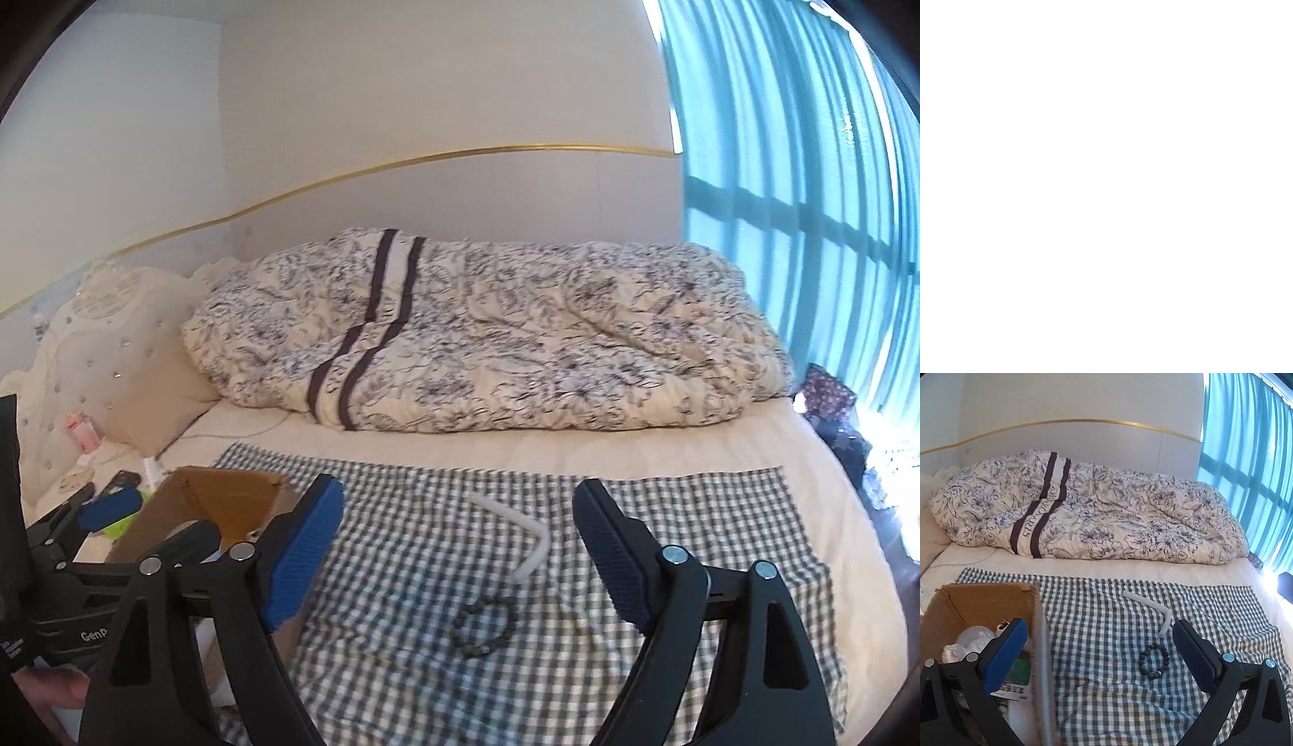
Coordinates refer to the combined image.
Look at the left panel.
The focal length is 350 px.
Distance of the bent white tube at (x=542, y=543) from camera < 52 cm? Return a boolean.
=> true
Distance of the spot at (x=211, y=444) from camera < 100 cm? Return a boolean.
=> true
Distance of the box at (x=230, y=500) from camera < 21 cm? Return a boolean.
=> false
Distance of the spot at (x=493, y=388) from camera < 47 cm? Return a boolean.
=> false
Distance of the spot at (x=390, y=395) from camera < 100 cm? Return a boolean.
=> true
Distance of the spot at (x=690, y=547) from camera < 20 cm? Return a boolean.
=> false
